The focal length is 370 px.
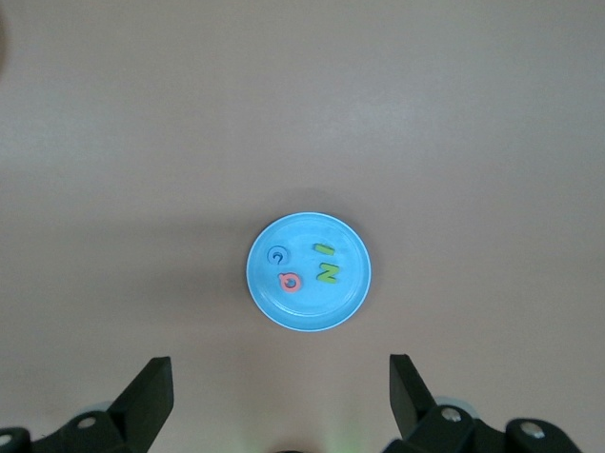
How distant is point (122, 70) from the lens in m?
0.56

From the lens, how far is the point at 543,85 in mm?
551

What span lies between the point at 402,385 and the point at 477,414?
2.147 feet

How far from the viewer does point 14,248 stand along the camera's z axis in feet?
2.03

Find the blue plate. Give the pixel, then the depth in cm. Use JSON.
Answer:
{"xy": [322, 308], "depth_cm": 61.6}

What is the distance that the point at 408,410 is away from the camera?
121mm

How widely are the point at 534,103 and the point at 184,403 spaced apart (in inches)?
30.32

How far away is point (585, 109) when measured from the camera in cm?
55.5

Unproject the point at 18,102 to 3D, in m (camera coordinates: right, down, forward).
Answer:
(-0.446, -0.195, 0.578)

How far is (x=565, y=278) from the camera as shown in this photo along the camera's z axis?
601mm

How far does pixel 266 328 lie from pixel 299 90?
0.39 metres

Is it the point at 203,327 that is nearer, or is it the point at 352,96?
the point at 352,96

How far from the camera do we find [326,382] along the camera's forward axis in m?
0.65

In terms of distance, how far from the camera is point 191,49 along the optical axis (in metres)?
0.56

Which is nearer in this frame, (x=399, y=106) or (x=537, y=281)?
(x=399, y=106)

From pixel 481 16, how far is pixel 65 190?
0.70 meters

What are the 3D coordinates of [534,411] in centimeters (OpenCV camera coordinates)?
(41.1, 32.9, 64.3)

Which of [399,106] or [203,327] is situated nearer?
[399,106]
